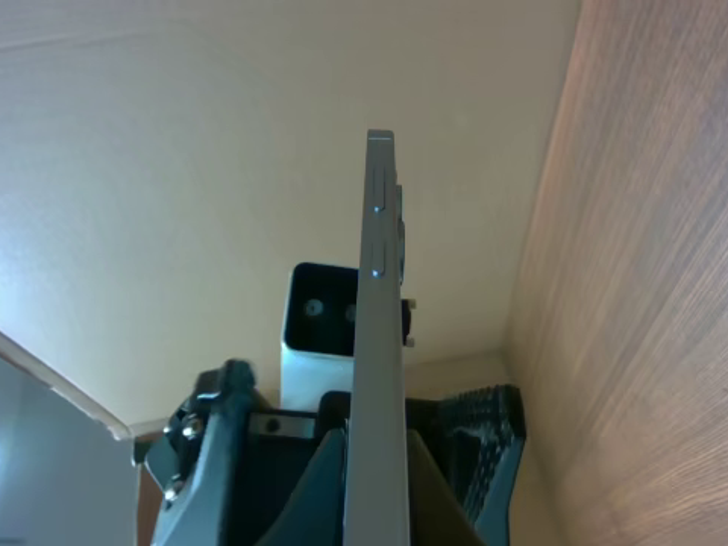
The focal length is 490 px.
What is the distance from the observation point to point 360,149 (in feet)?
1.718

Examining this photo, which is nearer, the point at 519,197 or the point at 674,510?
the point at 674,510

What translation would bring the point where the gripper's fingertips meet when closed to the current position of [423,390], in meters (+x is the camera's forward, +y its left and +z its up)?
(0.867, -0.115, -0.195)

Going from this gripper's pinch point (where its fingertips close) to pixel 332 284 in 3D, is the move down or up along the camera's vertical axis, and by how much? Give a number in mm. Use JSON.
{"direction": "up", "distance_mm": 29}

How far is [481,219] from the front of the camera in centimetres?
64.7

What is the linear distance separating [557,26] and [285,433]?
1.405 feet

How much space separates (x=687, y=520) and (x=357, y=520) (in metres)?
0.496

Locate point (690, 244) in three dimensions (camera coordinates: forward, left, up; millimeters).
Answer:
(352, -239, 21)

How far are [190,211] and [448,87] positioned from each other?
0.316m

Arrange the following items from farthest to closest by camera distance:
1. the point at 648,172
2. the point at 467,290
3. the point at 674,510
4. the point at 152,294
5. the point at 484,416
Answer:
the point at 467,290
the point at 152,294
the point at 674,510
the point at 648,172
the point at 484,416

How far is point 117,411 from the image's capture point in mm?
961

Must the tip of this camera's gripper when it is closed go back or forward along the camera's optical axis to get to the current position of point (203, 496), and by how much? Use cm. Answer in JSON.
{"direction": "forward", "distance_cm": 5.1}

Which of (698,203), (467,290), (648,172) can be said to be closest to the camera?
(698,203)

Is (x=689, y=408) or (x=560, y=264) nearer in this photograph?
(x=689, y=408)

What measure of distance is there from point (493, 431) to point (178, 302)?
627 mm

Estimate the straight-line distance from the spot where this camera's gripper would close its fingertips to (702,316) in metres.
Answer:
0.357

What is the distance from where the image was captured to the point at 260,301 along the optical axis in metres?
0.725

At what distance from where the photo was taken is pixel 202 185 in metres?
0.540

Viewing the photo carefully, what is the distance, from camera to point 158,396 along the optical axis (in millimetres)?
931

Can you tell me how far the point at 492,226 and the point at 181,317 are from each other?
0.468m

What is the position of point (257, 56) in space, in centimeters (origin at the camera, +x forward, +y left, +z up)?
(42.8, 9.3, 18.8)

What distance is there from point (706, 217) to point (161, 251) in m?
0.563

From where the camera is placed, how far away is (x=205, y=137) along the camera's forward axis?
490 millimetres

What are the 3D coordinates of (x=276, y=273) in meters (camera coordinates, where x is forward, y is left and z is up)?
(0.679, 0.119, -0.001)

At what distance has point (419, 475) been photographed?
72 millimetres

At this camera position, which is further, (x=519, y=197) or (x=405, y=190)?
(x=519, y=197)

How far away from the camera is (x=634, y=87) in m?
0.384
